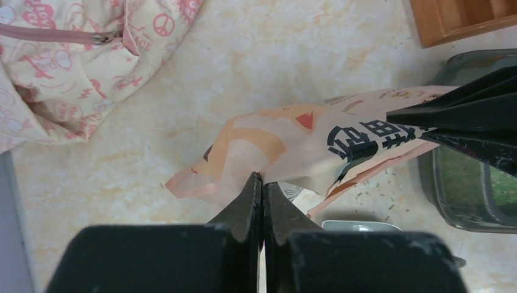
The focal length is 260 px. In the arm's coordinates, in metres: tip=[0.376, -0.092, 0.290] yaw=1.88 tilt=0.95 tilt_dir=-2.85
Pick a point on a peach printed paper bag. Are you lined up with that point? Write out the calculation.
Peach printed paper bag: pixel (318, 146)
Spot straight below the gripper: (257, 172)
Error right in the picture: about 0.031 m
Error up in the picture: about 0.018 m
Picture right, in the arm's axes = (cos(yaw), sin(yaw)) = (cos(1.88), sin(1.88)) = (-0.304, 0.953)
Picture up, in the arm's axes = (-sin(yaw), cos(yaw)) = (-0.953, -0.304)
Move = error right * picture right + error up * picture up = 0.031 * (-0.304, 0.953) + 0.018 * (-0.953, -0.304) = (-0.027, 0.024) m
Target = tip + move = (0.376, -0.092) + (-0.027, 0.024) = (0.349, -0.068) m
Length of the move = sqrt((-0.027)^2 + 0.024^2) = 0.036 m
Lined up (within 0.02 m)? 0.036 >= 0.02, so no
